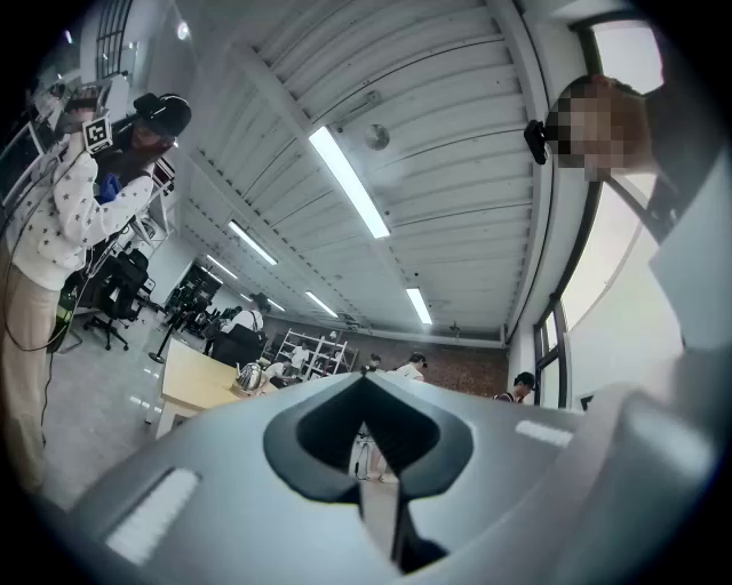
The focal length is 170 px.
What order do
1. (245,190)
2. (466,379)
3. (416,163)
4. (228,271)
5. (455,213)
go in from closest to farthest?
(416,163) → (455,213) → (245,190) → (466,379) → (228,271)

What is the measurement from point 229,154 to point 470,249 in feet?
9.846

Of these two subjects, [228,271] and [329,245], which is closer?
[329,245]

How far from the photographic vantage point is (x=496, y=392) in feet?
7.804

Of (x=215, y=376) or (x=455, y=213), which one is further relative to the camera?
(x=455, y=213)

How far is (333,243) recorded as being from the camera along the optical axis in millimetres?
2310

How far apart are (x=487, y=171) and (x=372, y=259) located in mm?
1663

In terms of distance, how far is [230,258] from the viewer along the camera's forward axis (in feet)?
12.741

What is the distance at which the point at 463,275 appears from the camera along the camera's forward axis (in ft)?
6.595

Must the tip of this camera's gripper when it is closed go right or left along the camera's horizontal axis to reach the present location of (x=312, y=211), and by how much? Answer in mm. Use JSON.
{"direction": "left", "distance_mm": 627}

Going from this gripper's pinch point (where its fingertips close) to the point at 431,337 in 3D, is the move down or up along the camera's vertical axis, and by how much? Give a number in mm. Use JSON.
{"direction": "down", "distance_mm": 836}

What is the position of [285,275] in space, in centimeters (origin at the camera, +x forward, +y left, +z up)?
(367.1, 177.3, 37.2)

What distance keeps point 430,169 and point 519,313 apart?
223.6 cm

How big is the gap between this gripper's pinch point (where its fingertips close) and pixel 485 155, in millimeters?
1568

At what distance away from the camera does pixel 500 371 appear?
2.516m

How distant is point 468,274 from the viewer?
77.34 inches

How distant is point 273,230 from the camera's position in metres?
2.438

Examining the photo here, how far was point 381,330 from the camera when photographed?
154.39 inches

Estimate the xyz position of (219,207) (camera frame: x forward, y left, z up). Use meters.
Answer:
(2.311, 2.535, 1.489)

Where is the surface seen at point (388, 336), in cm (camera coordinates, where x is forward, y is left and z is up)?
(383.4, -53.6, -100.1)

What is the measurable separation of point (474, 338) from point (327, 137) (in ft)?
12.373

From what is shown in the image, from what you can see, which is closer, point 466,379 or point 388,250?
point 388,250

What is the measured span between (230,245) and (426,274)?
4.143m

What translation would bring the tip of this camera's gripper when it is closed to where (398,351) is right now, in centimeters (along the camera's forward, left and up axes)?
(355.5, -74.0, -124.7)

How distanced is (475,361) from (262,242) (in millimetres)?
4484

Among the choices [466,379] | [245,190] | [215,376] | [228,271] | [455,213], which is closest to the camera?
[215,376]

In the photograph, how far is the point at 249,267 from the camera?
4.022 metres
